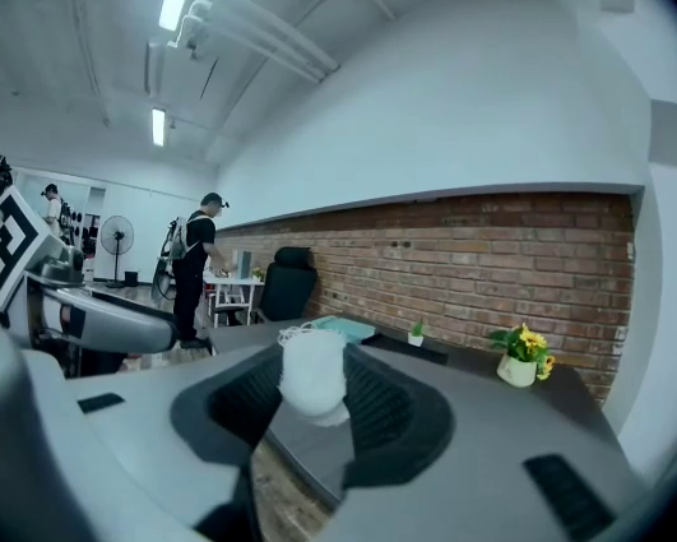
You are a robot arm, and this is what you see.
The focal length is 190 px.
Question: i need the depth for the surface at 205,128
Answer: Around 2.354 m

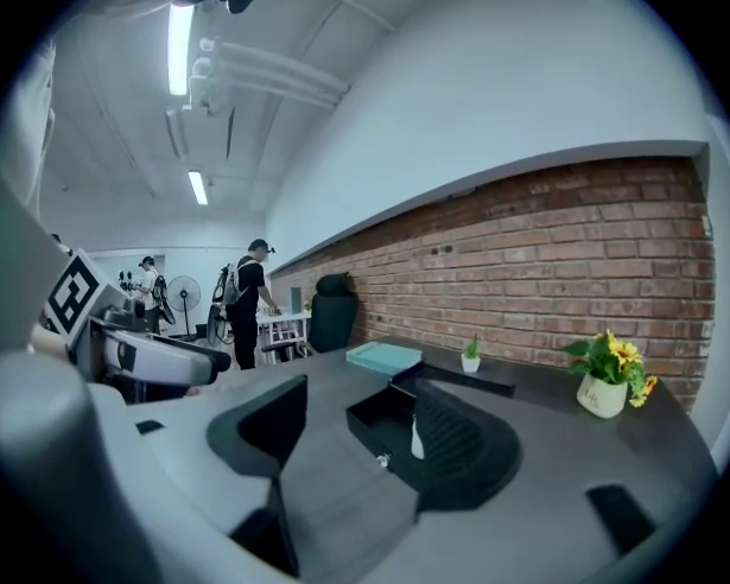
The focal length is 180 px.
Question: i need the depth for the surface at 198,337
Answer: Around 3.139 m

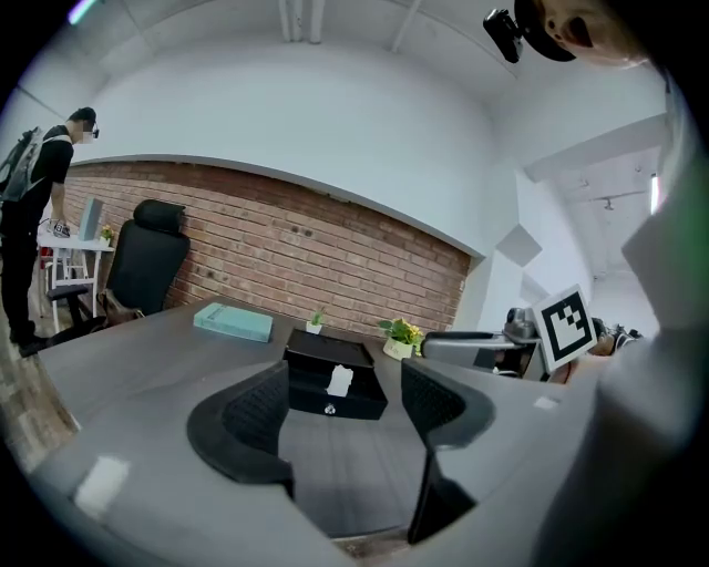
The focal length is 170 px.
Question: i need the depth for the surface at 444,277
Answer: Around 1.011 m

